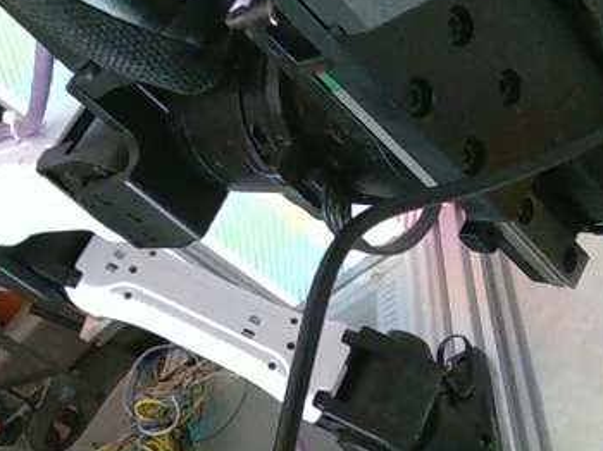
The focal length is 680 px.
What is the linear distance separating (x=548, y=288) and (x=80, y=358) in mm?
3474

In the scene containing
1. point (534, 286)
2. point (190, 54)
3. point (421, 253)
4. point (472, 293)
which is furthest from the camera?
point (421, 253)

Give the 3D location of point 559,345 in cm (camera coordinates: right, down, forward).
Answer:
(19.8, 9.3, 52.7)

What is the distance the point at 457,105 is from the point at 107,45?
9.7 centimetres

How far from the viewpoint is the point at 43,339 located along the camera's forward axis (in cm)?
364.0

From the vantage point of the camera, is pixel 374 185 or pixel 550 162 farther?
pixel 374 185

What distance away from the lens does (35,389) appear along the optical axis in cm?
361.0

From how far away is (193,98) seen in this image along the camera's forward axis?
20.3cm

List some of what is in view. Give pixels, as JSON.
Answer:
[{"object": "black cable", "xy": [300, 396]}]

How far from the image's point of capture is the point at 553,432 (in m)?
0.481

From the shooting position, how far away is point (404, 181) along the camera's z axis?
0.479 feet

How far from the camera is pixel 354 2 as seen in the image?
0.092 metres

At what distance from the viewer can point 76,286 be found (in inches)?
17.35

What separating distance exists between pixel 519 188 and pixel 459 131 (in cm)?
2.3

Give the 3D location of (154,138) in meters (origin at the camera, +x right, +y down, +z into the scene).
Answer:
(-0.048, -0.028, 0.222)

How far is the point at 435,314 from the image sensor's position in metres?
0.659

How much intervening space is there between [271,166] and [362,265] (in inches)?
25.23

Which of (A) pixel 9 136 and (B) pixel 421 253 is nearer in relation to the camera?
(A) pixel 9 136
